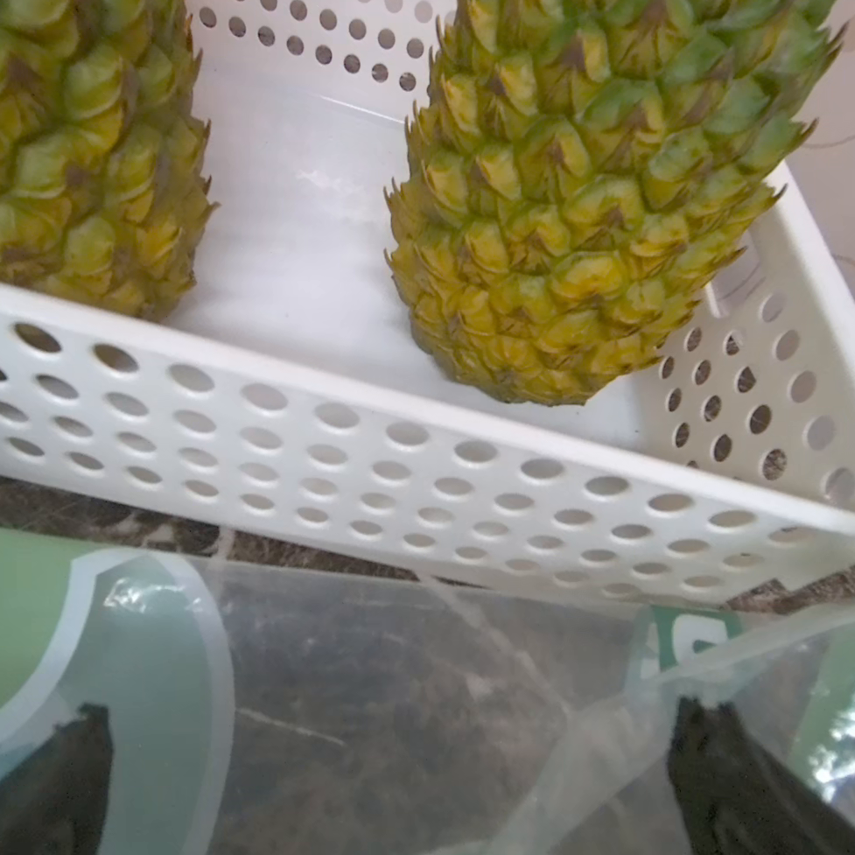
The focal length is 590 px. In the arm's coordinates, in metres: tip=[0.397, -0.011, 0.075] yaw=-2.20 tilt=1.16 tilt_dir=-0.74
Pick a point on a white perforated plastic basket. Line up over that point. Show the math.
White perforated plastic basket: at (192, 435)
Going straight down, the gripper lands at: (333, 807)
Offset right in the picture ≈ -0.045 m
Offset up in the picture ≈ 0.058 m
Picture right, in the arm's axes = (cos(yaw), sin(yaw)) = (cos(-2.20), sin(-2.20)) = (-0.589, -0.808)
Picture up, in the arm's axes = (-sin(yaw), cos(yaw)) = (0.808, -0.589)
Move = offset right × picture right + offset up × picture up = -0.045 × (-0.589, -0.808) + 0.058 × (0.808, -0.589) = (0.073, 0.002) m
Goal = tip + move = (0.397, -0.011) + (0.073, 0.002) = (0.470, -0.009) m
Length of the move = √(0.073² + 0.002²) = 0.073 m
Already lined up (within 0.02 m)? 0.073 ≥ 0.02, so no
